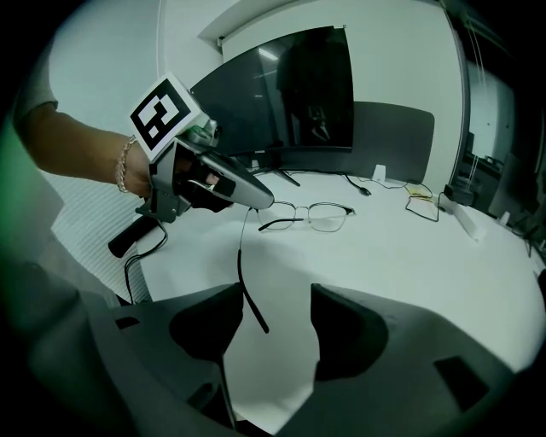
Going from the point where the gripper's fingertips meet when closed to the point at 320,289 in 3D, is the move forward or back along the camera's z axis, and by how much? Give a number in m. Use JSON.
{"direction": "back", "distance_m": 0.024}

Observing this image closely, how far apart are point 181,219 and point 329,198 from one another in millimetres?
421

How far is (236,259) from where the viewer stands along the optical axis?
194 mm

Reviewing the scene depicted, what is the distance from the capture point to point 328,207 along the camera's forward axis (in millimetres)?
280

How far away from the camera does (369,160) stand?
359mm

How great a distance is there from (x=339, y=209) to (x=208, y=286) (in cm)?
28.5

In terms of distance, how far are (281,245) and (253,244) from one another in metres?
0.05

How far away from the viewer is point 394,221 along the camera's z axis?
0.683 ft

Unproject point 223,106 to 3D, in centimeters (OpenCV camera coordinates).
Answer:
(-19.6, -43.4, 38.3)

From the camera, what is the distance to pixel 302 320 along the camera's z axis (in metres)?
0.11

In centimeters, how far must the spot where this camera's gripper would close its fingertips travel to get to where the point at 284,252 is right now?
9.1

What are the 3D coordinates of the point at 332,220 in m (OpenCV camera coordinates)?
(0.112, 0.002, 0.240)

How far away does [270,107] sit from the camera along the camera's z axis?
0.33m

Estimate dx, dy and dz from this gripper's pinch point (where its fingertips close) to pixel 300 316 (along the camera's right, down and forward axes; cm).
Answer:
(3.4, 4.8, 0.9)

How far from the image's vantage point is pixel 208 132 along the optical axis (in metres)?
0.13

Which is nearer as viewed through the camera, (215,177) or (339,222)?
(215,177)

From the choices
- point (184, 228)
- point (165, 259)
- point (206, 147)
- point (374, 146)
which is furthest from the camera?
point (374, 146)

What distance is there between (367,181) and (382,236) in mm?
285

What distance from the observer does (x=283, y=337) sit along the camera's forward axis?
0.10 m

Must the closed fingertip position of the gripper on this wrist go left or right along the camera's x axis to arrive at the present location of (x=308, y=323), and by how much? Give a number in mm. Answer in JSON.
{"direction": "right", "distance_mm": 40}

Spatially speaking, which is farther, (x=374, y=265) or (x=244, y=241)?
(x=244, y=241)

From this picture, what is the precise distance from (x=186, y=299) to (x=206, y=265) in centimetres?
15.5

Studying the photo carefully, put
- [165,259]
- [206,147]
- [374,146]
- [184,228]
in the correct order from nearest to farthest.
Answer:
[206,147] → [165,259] → [184,228] → [374,146]

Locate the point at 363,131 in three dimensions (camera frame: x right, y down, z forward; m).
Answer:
(0.280, -0.277, 0.314)

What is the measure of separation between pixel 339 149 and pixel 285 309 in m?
0.40

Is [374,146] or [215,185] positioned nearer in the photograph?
[215,185]

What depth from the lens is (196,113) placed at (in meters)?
0.08
